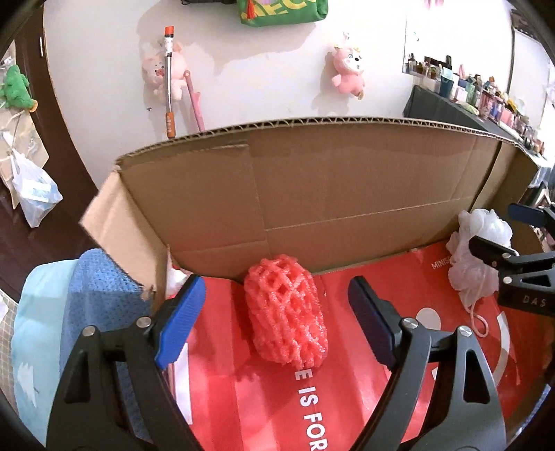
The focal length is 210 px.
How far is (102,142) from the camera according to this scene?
75.2 cm

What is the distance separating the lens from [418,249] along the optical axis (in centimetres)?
18.4

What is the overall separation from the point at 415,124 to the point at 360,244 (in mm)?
101

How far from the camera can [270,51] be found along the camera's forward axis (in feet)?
2.108

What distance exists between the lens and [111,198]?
78mm

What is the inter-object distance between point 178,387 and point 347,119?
0.167 metres

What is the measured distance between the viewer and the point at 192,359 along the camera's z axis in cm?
10.8

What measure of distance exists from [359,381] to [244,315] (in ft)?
0.333

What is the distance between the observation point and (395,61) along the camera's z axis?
2.249ft

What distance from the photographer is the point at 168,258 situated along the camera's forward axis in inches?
4.32

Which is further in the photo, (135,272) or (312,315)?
(312,315)

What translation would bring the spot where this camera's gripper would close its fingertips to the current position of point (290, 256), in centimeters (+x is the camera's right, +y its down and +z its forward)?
(1.1, -1.0, 2.1)

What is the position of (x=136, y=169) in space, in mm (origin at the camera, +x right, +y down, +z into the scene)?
(-66, -25, 84)

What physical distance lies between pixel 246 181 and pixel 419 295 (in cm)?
17.7

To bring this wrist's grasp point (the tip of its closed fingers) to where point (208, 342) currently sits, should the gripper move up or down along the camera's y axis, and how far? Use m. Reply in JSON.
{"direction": "down", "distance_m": 0.045}

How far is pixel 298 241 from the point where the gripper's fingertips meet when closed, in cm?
2.9

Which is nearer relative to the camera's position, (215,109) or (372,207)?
(372,207)

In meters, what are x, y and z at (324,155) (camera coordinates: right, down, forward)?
(0.023, -0.031, 0.096)

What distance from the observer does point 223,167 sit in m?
0.093

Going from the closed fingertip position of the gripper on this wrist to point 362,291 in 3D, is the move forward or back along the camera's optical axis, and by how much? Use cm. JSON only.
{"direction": "back", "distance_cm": 3.9}

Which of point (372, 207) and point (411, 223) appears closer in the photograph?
point (372, 207)

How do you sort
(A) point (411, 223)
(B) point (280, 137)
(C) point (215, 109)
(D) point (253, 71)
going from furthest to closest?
(C) point (215, 109)
(D) point (253, 71)
(A) point (411, 223)
(B) point (280, 137)

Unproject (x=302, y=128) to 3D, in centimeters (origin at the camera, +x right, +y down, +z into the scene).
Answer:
(1.1, -4.0, 8.4)

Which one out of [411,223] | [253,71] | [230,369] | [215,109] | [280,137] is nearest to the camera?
[280,137]

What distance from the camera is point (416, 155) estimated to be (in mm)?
101

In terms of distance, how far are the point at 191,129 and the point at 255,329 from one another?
910mm
